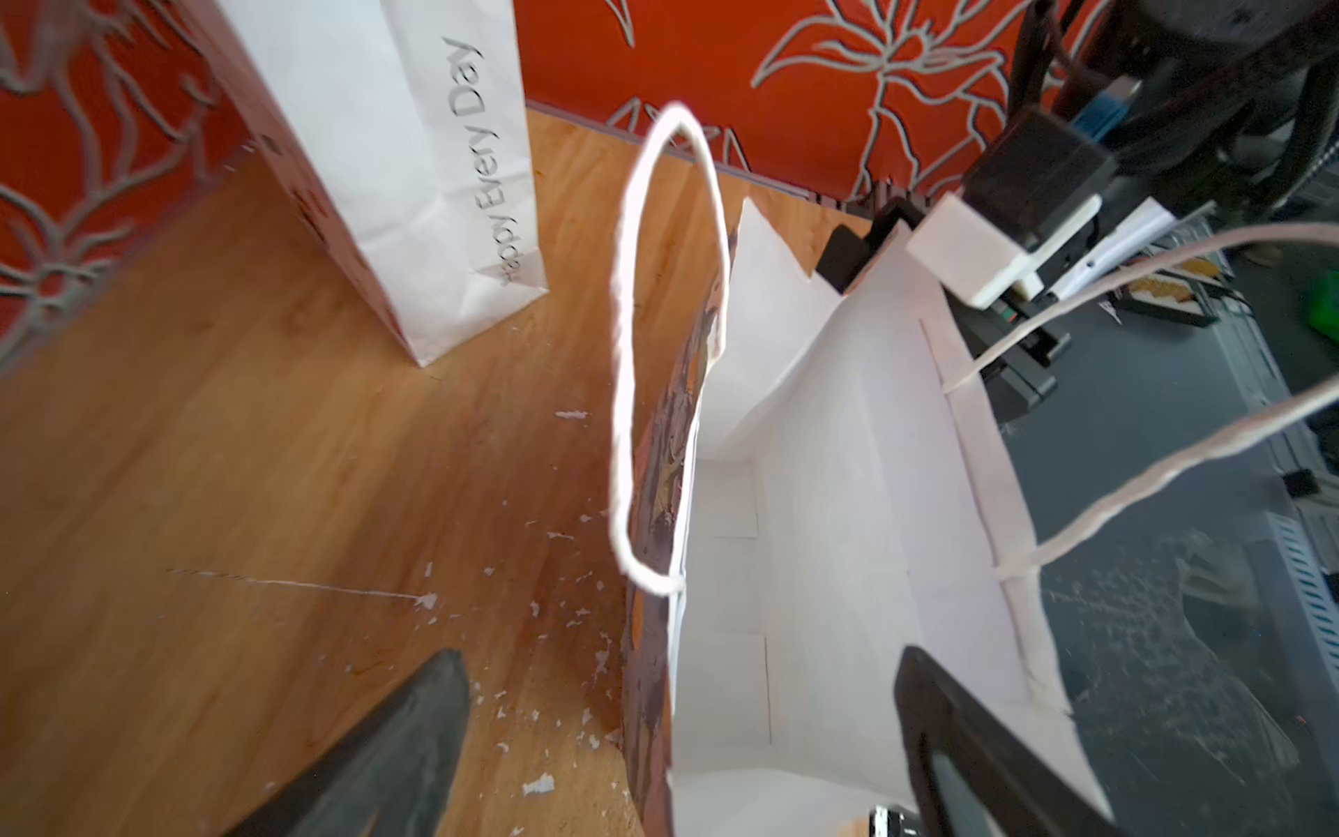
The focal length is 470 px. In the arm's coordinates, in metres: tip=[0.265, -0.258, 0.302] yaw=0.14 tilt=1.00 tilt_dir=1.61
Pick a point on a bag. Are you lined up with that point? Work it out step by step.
Bag: at (379, 97)
Going straight down, the gripper lands at: (620, 689)
Gap right in the picture ≈ -0.160 m
Gap up in the picture ≈ 0.269 m
Picture right, in the arm's axes = (cos(yaw), sin(yaw)) = (cos(0.14), sin(0.14)) = (0.990, 0.140)
Picture up, in the arm's axes = (-sin(yaw), cos(yaw)) = (-0.140, 0.990)
Move = gap right * picture right + gap up * picture up = -0.160 * (0.990, 0.140) + 0.269 * (-0.140, 0.990) = (-0.196, 0.244) m
Goal = tip + move = (0.265, -0.258) + (-0.196, 0.244) = (0.069, -0.014) m
Length of the move = sqrt((-0.196)^2 + 0.244^2) = 0.313 m
Lined up (within 0.02 m)? 0.313 >= 0.02, so no
